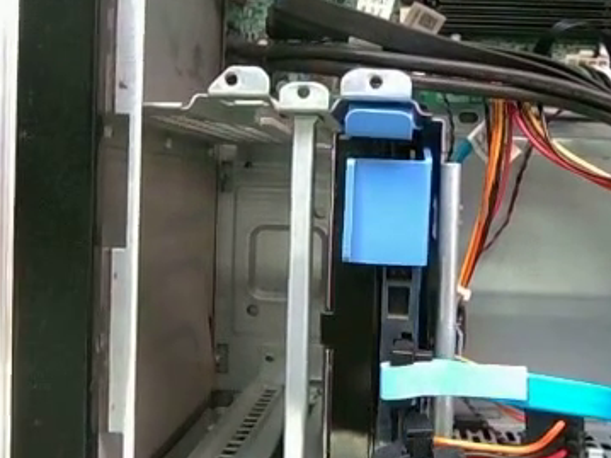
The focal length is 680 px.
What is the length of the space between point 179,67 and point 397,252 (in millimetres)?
134

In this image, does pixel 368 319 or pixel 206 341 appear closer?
pixel 368 319

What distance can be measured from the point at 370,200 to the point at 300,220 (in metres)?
0.019

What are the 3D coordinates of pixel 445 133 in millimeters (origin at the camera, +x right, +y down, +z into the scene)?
(38, -26, 179)

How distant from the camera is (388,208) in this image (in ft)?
0.543

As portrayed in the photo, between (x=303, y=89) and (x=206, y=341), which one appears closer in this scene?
(x=303, y=89)

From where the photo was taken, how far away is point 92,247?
0.160 metres

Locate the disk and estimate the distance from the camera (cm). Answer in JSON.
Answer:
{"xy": [383, 302], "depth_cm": 17.2}

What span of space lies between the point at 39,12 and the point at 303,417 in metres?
0.116

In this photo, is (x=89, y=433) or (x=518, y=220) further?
(x=518, y=220)

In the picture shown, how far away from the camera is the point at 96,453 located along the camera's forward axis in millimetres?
165

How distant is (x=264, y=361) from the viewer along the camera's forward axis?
32.8cm

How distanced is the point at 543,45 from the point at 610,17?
4.2cm

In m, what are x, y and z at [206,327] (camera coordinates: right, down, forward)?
(-0.043, 0.044, 0.309)

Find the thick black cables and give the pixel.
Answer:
(601,114)

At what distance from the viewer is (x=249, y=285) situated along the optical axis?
32.7cm

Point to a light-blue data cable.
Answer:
(516, 389)

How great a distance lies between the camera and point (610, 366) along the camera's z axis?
309 mm

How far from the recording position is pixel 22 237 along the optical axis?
161 millimetres

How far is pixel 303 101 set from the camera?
0.167 metres
